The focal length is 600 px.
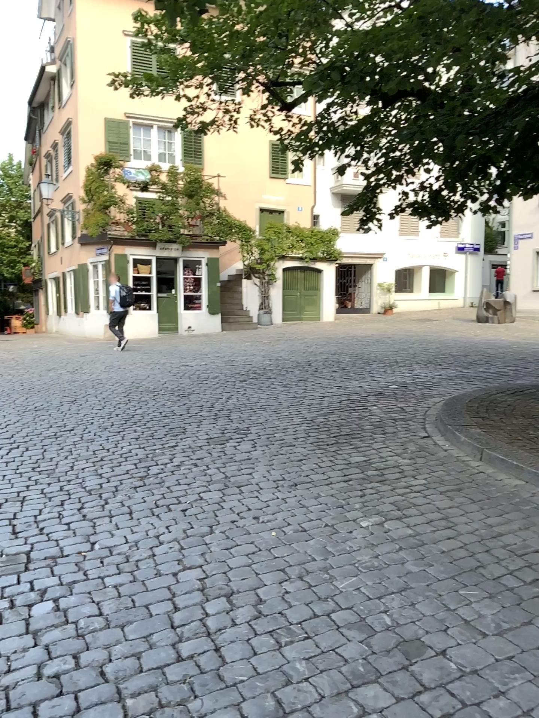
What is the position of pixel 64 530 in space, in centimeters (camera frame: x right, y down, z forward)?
(-126, 106, 365)

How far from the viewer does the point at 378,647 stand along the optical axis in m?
2.41

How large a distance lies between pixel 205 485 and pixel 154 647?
2.00m

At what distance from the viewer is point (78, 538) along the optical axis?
352 cm

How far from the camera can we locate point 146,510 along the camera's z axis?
3.94 metres

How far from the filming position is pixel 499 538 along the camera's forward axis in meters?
3.39

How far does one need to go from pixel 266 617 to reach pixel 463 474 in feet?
7.81

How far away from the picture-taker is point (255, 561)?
3168 millimetres

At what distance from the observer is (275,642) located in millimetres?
2445

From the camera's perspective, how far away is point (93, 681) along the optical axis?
2242 millimetres

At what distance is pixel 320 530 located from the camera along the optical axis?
11.7 ft

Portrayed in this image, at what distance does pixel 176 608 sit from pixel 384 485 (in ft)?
6.67

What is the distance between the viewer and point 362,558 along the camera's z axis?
10.4ft

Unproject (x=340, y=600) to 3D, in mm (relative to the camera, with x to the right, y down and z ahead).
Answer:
(318, 1122, 2756)

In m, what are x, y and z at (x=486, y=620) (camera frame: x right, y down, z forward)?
(0.93, 1.14, 2.60)
